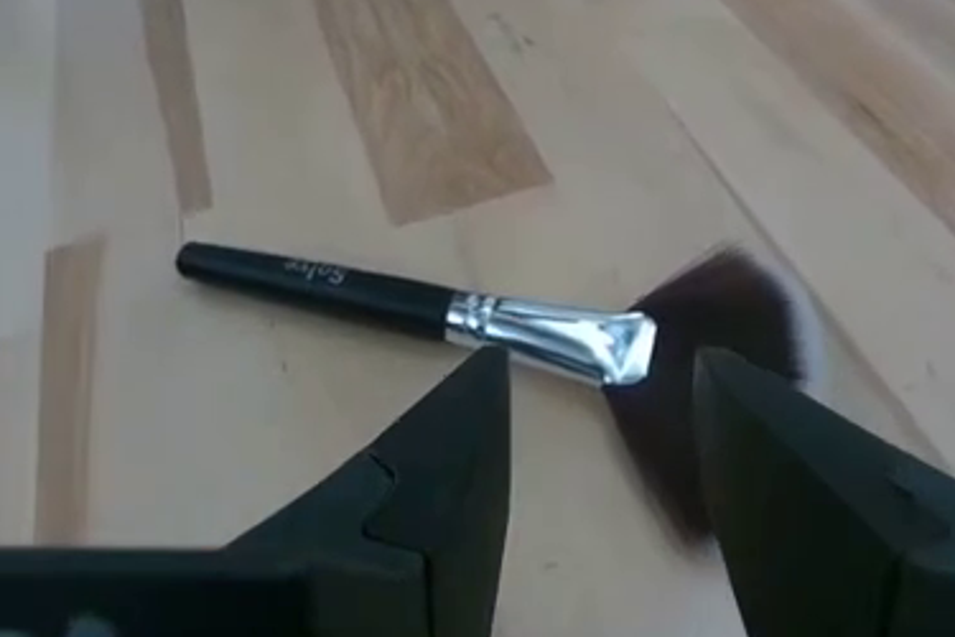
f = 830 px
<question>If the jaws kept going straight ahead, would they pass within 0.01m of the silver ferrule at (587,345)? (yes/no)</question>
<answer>No</answer>
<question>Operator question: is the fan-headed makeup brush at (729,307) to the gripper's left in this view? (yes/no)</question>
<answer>No</answer>
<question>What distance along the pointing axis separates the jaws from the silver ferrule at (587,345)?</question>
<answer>0.062m</answer>
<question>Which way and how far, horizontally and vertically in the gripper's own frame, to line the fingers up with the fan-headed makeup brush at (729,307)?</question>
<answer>0.037m right; 0.028m down</answer>
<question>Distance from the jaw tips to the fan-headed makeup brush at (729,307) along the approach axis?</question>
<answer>0.080m</answer>
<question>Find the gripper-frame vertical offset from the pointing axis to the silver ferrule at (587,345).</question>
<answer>0.029m down</answer>
